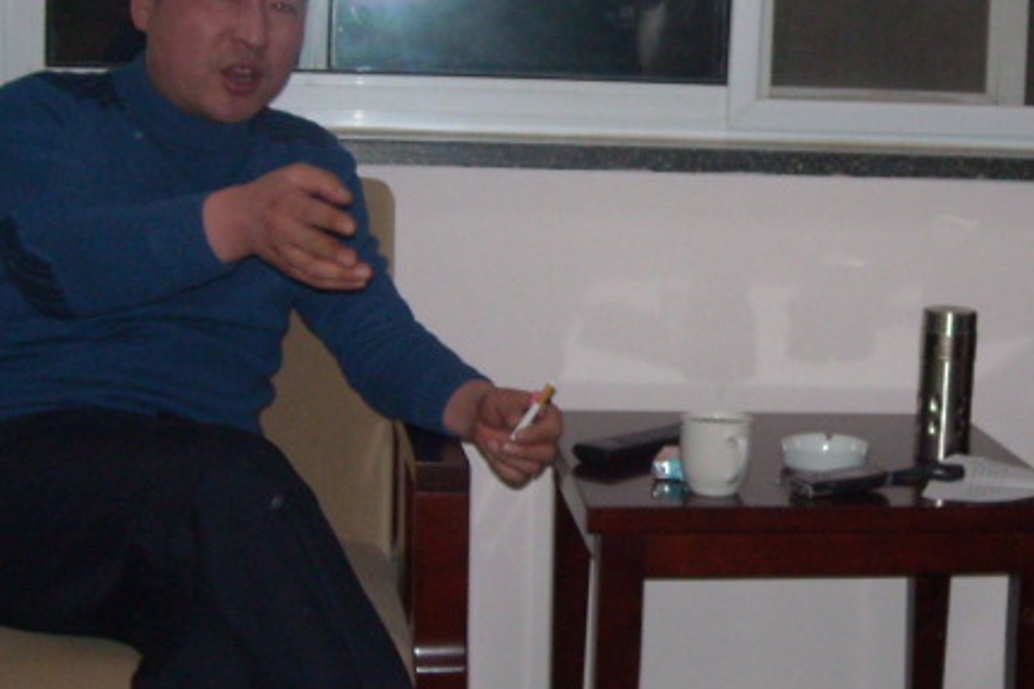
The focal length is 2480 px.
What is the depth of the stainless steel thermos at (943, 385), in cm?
287.4
